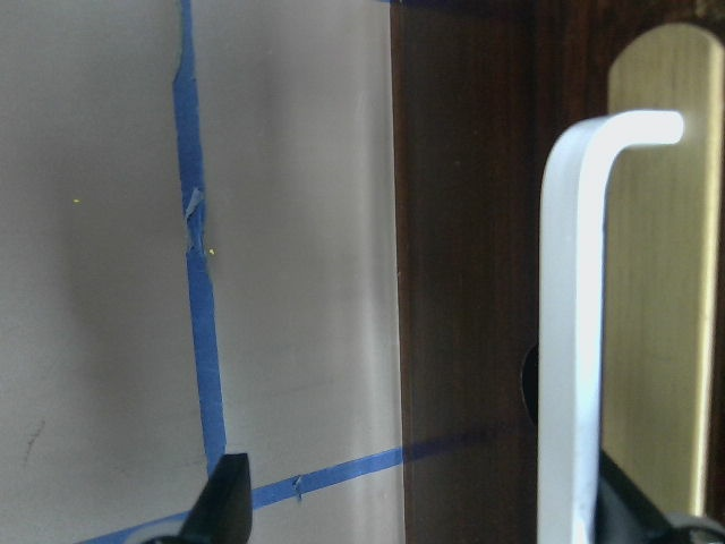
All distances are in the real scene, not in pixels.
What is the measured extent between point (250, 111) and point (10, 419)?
162mm

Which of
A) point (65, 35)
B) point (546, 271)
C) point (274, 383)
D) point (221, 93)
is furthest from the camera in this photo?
point (274, 383)

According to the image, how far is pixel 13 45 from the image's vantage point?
0.197m

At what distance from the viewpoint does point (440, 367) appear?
0.819ft

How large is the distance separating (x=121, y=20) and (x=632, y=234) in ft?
0.678

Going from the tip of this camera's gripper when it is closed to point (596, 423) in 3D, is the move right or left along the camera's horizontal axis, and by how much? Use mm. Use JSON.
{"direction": "right", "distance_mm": 42}

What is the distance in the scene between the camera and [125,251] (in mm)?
221

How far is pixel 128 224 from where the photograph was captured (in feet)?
0.722

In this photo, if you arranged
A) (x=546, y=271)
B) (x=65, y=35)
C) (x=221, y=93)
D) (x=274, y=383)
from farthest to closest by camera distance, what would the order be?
(x=274, y=383)
(x=221, y=93)
(x=65, y=35)
(x=546, y=271)

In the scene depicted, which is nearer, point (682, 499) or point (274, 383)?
point (682, 499)

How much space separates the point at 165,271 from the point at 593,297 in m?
0.175

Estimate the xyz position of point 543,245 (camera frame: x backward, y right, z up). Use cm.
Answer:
(-13.1, 4.4, 0.7)

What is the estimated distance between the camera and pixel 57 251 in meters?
0.209

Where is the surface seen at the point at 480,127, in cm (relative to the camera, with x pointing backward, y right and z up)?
(-20.5, 4.5, 5.7)

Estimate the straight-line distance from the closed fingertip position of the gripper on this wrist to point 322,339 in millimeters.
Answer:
112

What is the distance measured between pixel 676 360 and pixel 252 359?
6.96 inches

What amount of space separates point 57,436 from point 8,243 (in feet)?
0.265

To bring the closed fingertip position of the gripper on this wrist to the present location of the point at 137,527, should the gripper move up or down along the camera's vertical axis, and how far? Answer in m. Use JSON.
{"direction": "down", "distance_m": 0.055}

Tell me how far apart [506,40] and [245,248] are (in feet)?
0.458

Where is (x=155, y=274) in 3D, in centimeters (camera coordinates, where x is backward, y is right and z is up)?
(-22.7, -9.0, 0.0)

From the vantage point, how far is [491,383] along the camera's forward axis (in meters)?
0.214

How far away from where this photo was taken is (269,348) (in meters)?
0.252

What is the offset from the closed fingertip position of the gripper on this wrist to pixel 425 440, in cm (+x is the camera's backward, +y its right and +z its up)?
(-10.8, 1.8, -2.8)

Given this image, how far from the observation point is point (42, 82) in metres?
0.202

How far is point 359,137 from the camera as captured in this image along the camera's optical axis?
0.263 meters

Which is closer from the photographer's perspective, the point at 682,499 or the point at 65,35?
the point at 682,499

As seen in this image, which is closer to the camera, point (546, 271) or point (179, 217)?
point (546, 271)
